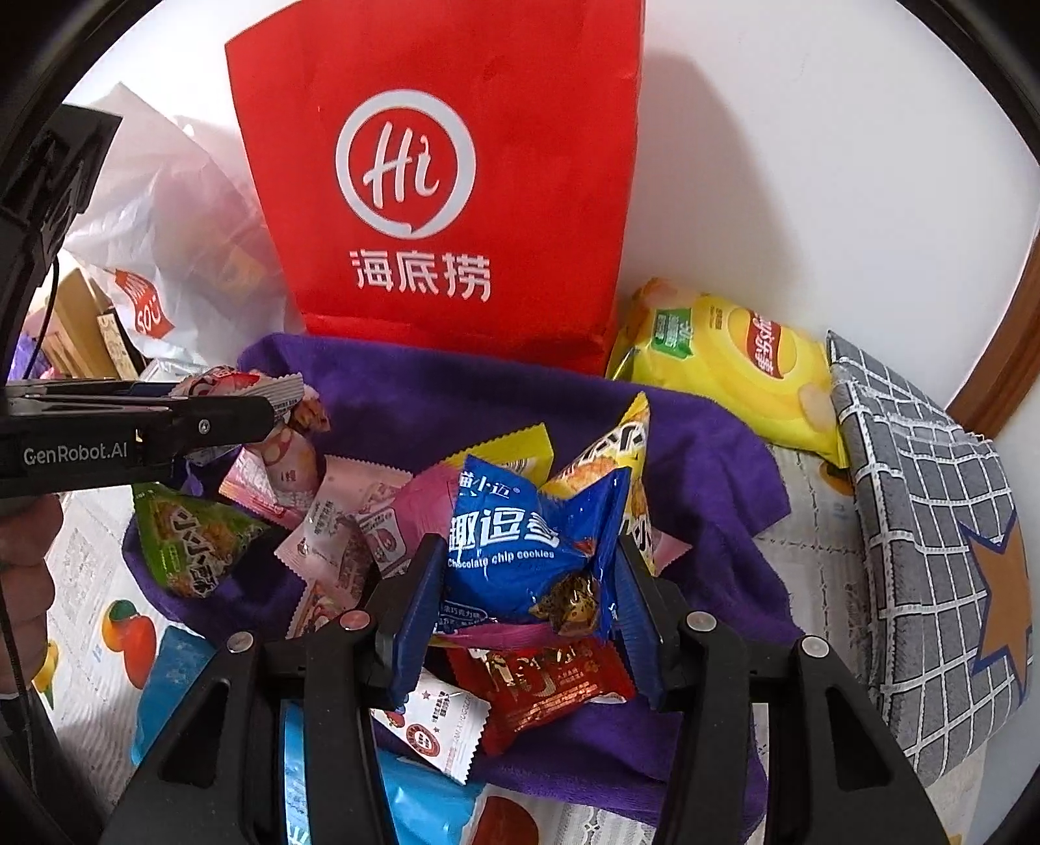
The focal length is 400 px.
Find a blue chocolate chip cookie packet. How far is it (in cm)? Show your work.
Position in the image: (528, 558)
Endpoints: (448, 540), (613, 560)
Size in pixels = √((613 − 448)² + (560 − 540)²) = 166 px
Actual size ≈ 4.5 cm
Depth = focal length × actual size ÷ size in pixels = 400 × 4.5 ÷ 166 = 10.8 cm
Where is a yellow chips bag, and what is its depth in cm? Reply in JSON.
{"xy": [702, 344], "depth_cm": 23.4}
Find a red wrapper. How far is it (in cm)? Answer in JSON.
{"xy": [532, 691], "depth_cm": 13.6}
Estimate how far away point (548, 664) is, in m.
0.14
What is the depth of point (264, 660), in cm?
6.2
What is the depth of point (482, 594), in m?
0.10
